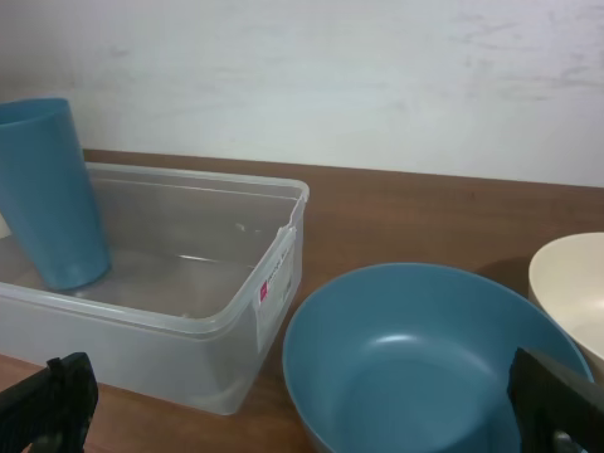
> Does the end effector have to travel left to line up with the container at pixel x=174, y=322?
yes
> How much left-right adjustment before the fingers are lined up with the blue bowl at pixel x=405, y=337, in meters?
Close to 0.086 meters right.
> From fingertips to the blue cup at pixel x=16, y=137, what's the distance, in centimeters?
Approximately 32.3 centimeters.
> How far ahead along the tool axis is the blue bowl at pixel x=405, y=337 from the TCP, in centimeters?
17.7 centimeters more.
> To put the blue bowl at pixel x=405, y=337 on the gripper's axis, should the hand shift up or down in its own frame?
Go down.
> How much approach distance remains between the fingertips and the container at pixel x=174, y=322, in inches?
The container at pixel x=174, y=322 is 4.3 inches ahead.
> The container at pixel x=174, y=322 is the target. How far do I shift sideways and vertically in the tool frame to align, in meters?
Go 0.066 meters left and 0.072 meters down.
